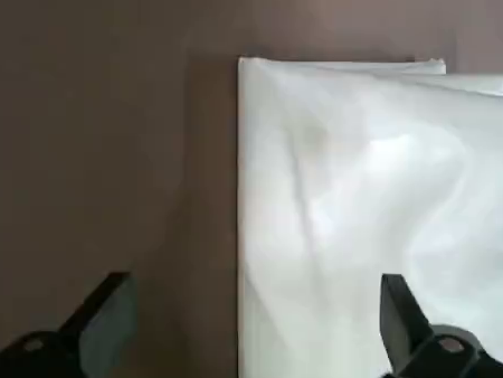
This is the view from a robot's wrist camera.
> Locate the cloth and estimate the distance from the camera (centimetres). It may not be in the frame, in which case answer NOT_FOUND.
[382, 223], 21.9 cm
